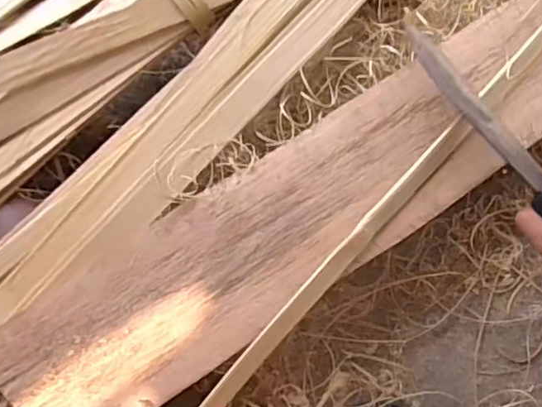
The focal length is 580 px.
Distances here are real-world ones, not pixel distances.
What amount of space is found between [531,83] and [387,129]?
14.6 cm

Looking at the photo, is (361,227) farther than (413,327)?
No

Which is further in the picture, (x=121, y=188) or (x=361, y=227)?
(x=121, y=188)

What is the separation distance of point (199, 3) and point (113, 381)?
34.6 cm

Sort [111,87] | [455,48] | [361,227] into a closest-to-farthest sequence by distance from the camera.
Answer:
[361,227]
[455,48]
[111,87]

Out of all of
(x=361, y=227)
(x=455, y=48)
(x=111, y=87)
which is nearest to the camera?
(x=361, y=227)

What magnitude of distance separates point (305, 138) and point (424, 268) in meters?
0.179

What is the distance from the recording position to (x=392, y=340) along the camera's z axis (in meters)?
0.561

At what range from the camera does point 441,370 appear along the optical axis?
55.7cm

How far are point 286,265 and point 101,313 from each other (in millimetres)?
151

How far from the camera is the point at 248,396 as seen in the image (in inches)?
21.29

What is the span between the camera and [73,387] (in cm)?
48.1

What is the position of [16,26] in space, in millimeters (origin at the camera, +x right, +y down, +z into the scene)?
(-235, -164, 644)

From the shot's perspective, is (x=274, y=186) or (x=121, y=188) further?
(x=121, y=188)

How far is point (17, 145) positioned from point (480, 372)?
19.04 inches

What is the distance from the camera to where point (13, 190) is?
0.588 meters

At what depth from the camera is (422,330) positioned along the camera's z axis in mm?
557

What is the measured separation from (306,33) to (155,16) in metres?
0.135

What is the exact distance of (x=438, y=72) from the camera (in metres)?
0.488

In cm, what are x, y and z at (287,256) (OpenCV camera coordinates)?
(1.6, 4.6, 49.6)

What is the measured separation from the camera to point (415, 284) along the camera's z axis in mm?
565

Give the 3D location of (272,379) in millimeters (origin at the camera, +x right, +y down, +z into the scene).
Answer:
(3, 170, 553)

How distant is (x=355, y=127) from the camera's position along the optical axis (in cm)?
51.9
